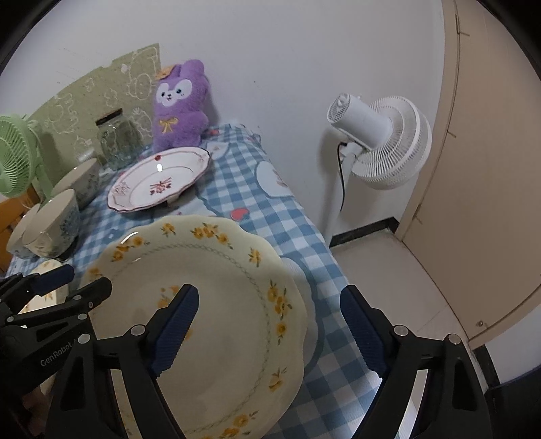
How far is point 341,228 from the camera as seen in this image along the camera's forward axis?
1.038 meters

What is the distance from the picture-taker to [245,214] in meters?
0.246

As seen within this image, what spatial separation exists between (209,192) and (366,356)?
26.9 centimetres

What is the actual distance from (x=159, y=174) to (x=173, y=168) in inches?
1.12

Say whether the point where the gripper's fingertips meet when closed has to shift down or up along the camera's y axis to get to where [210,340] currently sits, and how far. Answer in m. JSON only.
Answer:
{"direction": "down", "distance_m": 0.046}

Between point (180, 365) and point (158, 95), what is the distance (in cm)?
48.8

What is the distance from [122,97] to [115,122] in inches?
4.08

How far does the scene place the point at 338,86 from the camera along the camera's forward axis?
0.504m

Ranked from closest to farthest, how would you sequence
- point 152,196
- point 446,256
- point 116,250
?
point 116,250
point 152,196
point 446,256

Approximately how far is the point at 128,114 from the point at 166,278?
482 mm

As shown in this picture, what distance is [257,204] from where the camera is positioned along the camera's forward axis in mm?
258

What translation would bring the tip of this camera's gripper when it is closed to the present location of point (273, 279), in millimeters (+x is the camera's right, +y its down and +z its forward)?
(2, -2, 22)

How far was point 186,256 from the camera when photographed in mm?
188

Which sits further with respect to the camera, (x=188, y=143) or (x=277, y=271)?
(x=188, y=143)

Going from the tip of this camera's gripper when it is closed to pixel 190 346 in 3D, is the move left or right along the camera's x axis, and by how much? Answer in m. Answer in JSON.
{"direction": "left", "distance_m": 0.062}

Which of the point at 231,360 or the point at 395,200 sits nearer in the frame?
the point at 231,360

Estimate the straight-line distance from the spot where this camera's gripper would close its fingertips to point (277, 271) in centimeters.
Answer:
2.4

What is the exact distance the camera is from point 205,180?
0.999ft

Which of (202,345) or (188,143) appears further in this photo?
(188,143)

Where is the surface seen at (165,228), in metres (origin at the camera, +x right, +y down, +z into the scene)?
(-0.104, -0.003, 0.192)

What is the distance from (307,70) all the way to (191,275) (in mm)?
594

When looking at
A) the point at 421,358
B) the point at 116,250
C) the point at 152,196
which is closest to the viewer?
the point at 421,358

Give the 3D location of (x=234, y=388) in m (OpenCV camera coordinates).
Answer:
(-0.023, 0.106, 0.109)

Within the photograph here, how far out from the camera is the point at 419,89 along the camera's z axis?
54.4 cm

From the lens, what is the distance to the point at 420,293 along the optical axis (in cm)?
87.2

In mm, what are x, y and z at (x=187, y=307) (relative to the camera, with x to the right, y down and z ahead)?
(-41, 39, 96)

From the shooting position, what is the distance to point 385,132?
1.386 ft
